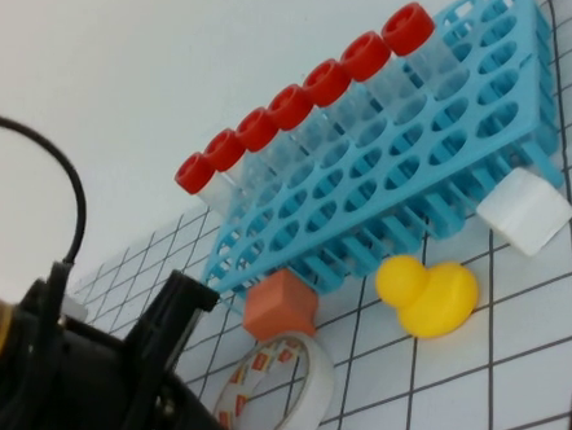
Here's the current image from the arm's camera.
### Is the separation between point (557, 223) and the camera under 50 centimeters? Write 1 for yes and 0 for no.
1

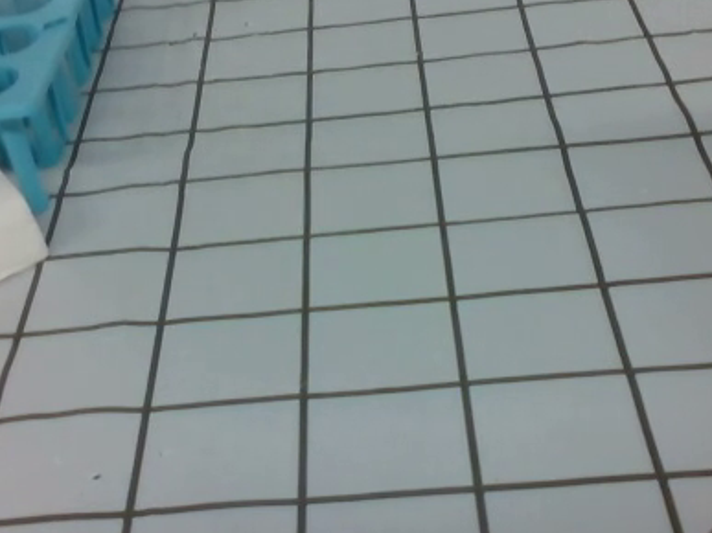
### Is the separation between point (372, 72) and the camera under 100 centimeters? Write 1 for yes and 0 for no.
1

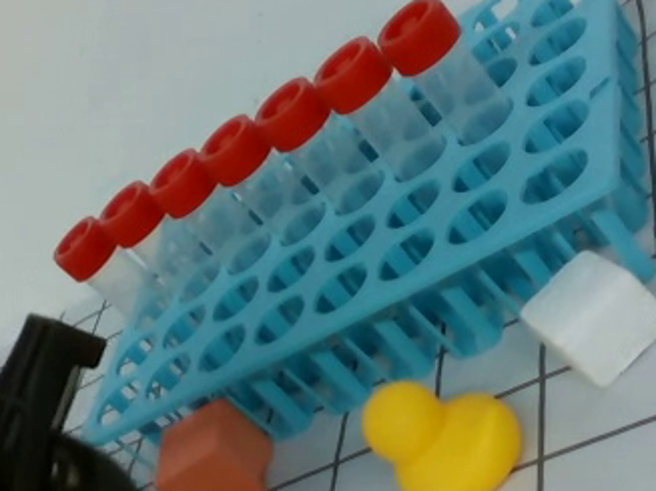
### Is the separation between point (482, 131) and the camera under 90 centimeters? Write 1 for yes and 0 for no.
1

